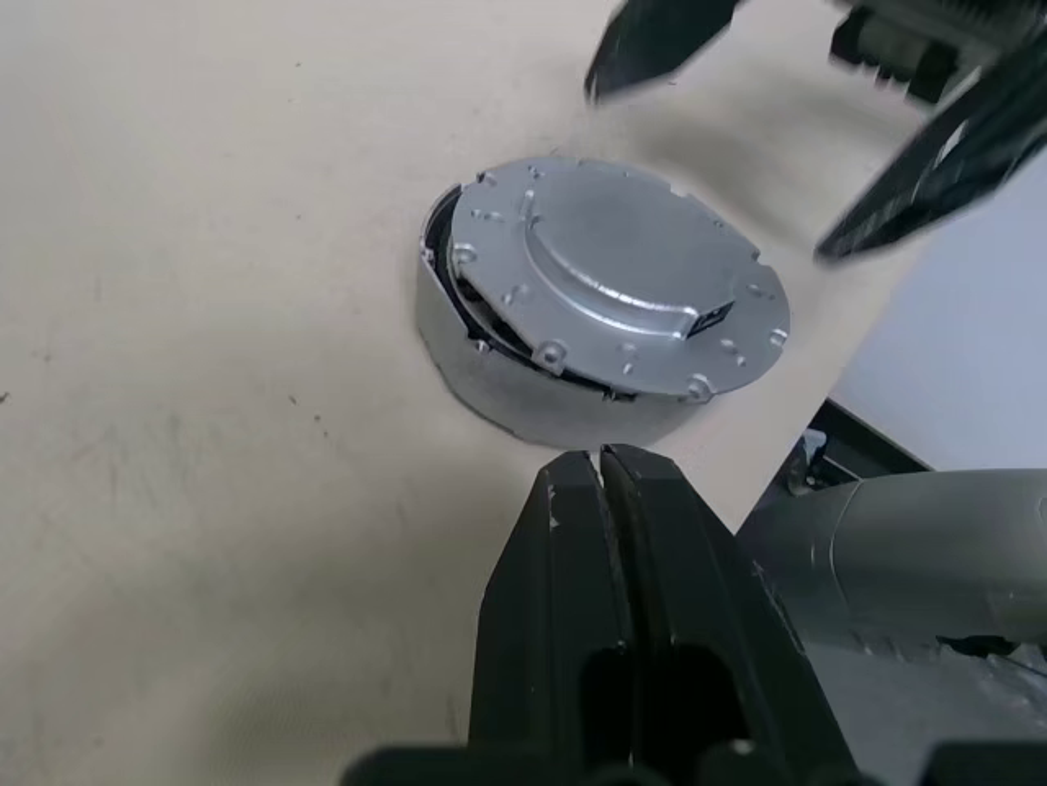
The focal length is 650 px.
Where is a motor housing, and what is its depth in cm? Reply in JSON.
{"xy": [489, 364], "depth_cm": 14.8}
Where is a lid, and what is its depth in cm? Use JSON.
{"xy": [611, 280], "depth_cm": 14.8}
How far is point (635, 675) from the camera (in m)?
0.060
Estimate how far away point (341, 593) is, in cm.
13.1
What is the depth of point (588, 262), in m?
0.150
